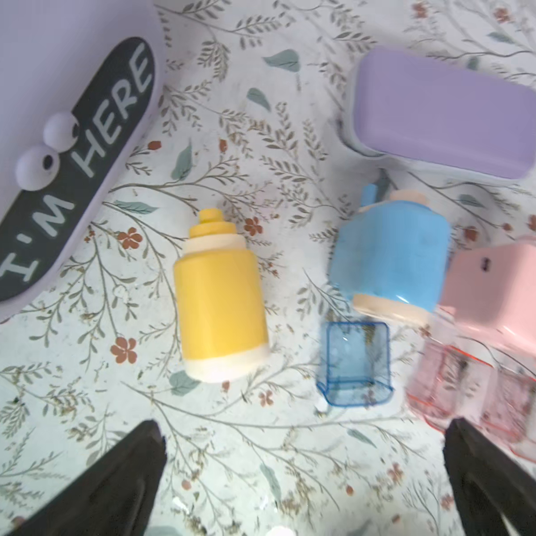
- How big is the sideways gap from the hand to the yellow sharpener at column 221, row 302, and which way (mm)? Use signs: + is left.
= 45
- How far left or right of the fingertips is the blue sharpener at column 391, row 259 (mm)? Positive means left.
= -45
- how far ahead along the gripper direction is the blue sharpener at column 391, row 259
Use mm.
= 93
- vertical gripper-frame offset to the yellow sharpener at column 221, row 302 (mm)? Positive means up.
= 4
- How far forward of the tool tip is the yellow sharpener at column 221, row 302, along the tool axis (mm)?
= 64
